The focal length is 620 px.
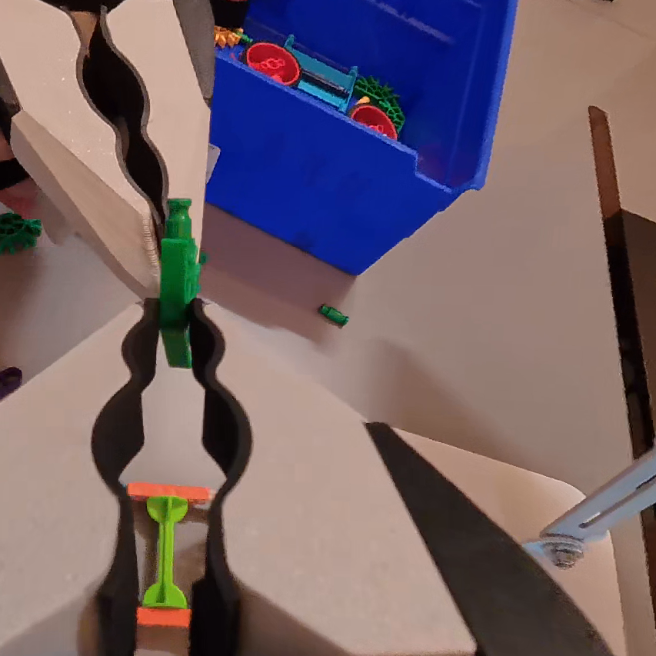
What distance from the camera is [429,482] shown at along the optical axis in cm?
9.0

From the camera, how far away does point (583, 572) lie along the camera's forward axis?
1.211ft

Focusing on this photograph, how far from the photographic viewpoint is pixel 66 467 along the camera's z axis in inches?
3.09

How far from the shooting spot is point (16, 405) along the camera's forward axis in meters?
0.087

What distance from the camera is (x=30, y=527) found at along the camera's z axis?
69 millimetres

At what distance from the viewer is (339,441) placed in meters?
0.093

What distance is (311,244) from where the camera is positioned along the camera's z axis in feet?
1.273

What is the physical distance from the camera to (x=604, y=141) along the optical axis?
0.613 metres

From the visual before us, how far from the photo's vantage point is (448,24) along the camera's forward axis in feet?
1.546
